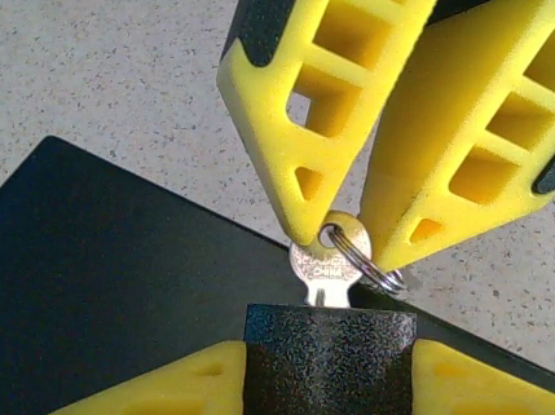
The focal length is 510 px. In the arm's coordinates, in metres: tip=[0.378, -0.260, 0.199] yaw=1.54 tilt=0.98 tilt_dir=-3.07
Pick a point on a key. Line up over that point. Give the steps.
Key: pixel (324, 269)
Where the gripper would land: (326, 375)
Offset right in the image ~ 0.000 m
Offset up in the image ~ 0.019 m
Image right, in the arm's axes = (cos(yaw), sin(yaw)) = (cos(1.54), sin(1.54)) = (0.031, 1.000)
Image up, in the arm's axes = (-sin(yaw), cos(yaw)) = (-1.000, 0.031)
Move = offset right * image right + offset up * image up = 0.000 * (0.031, 1.000) + 0.019 * (-1.000, 0.031) = (-0.019, 0.001) m
New position = tip + move = (0.378, -0.260) + (-0.019, 0.001) = (0.359, -0.259) m
Length of the move = sqrt((-0.019)**2 + 0.001**2) = 0.019 m
Lined up already (within 0.02 m)? 0.019 < 0.02, so yes
